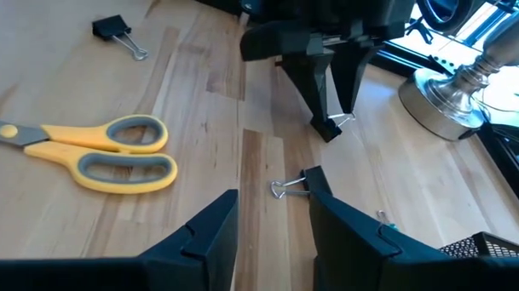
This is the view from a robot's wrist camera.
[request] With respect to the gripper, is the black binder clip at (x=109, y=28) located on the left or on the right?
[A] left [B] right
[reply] A
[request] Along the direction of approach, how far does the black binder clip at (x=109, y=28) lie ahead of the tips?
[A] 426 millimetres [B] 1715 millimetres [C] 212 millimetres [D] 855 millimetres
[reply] C
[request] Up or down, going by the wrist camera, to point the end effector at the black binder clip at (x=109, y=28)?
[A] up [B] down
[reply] A
